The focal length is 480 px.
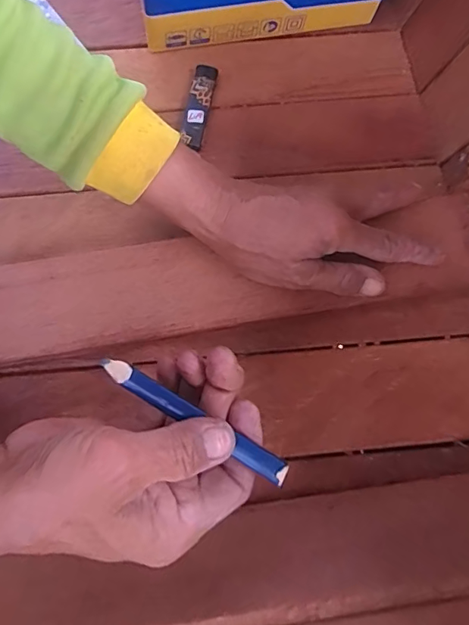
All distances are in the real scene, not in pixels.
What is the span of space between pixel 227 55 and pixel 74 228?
7.90 inches

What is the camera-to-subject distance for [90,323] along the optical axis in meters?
0.31

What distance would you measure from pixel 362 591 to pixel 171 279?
0.20 m

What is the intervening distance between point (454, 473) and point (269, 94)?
30.4 cm

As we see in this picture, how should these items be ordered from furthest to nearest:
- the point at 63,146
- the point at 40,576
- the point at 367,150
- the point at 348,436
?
the point at 367,150 > the point at 348,436 > the point at 40,576 > the point at 63,146

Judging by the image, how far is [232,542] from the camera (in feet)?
0.96

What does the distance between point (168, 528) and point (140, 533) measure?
0.041 ft

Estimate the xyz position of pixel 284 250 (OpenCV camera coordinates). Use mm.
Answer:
(29, -41, 295)

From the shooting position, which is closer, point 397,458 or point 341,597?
point 341,597

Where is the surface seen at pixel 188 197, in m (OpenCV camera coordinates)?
(-0.029, -0.072, 0.283)

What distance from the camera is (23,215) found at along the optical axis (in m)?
0.34

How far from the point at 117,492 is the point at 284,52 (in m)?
0.37

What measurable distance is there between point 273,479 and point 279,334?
0.399ft

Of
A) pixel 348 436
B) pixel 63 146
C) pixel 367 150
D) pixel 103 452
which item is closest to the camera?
pixel 103 452

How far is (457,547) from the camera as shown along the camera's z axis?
0.947 ft

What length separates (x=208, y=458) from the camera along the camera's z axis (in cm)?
23.3

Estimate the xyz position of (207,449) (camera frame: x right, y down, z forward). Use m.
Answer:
(-0.014, 0.059, 0.232)

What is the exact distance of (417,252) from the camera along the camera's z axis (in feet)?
1.07

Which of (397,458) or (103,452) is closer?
(103,452)

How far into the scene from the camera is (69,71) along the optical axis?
23.5cm

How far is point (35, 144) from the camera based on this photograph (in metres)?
0.25

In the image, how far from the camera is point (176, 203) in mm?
284
